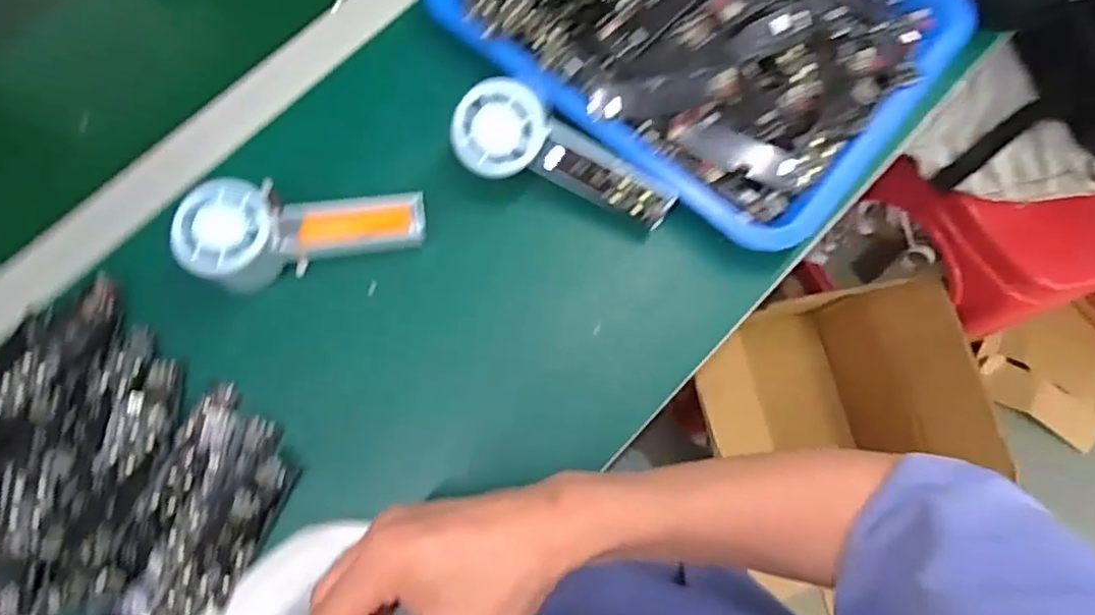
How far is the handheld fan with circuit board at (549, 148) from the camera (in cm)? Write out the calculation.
Opposite edges: (468, 90), (654, 229)
Physical span ≈ 15.2 cm
Span in pixels = √((654 − 468)² + (229 − 90)²) = 232 px
Focal length ≈ 620 px
Distance from the camera = focal length × physical span / span in pixels = 620 × 15.2 / 232 = 40.6 cm
